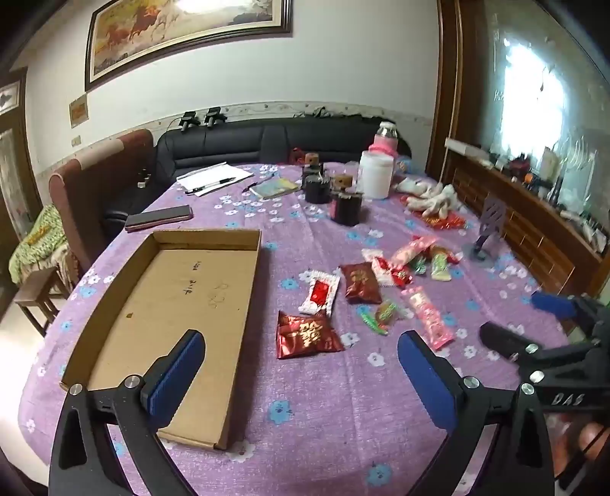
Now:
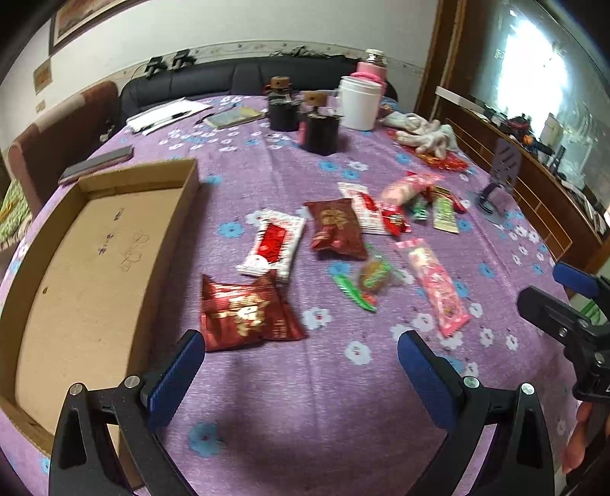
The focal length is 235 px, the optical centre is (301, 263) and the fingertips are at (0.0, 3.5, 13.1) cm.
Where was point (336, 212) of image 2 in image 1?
[361, 272]
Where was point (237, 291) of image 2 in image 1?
[303, 320]
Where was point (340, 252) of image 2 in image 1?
[363, 299]
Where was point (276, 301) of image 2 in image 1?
[326, 327]
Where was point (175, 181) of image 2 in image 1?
[244, 245]
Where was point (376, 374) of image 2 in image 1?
[388, 372]
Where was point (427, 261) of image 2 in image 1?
[421, 301]
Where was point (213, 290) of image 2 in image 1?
[288, 320]
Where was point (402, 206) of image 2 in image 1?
[406, 265]
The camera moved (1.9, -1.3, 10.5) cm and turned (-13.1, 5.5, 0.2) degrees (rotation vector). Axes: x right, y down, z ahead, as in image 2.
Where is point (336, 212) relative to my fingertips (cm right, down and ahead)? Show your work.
Match in image 1: (361, 272)
Lens distortion: small
Corrected for the turn = (361, 272) rotated by (13.1, -5.5, -0.2) degrees = (338, 218)
Parallax in y = 218 - 212 = 6 px, too small to triangulate
Depth ≈ 20.6 cm
Right of the camera = (x - centre x) × depth / focal length = (336 - 301) × 20.6 / 235 = 3.1 cm
Down from the camera = (y - centre y) × depth / focal length = (212 - 263) × 20.6 / 235 = -4.5 cm
Offset = (right, down, depth) - fingertips = (3.1, -4.5, 20.6) - (0.0, 3.5, 13.1) = (3.1, -8.0, 7.5) cm
If I closed now, would that point be between the fingertips? no
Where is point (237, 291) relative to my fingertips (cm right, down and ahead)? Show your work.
Match in image 1: (303, 320)
Lens distortion: small
Corrected for the turn = (303, 320) rotated by (13.1, -5.5, -0.2) degrees = (281, 265)
Parallax in x = 281 - 237 = 44 px
Pixels from centre = 281 - 301 = -20 px
Depth = (focal length × move right - pixels from centre × move ahead) / parallax = (235 × 1.9 - (-20) × 10.5) / 44 = (446.5 - (-210)) / 44 = 656.5 / 44 = 14.9 cm
Right of the camera ≈ -4.2 cm
Down from the camera ≈ 1.9 cm
Offset = (right, down, depth) - fingertips = (-4.2, 1.9, 14.9) - (0.0, 3.5, 13.1) = (-4.2, -1.6, 1.8) cm
If I closed now, would that point be between the fingertips? no
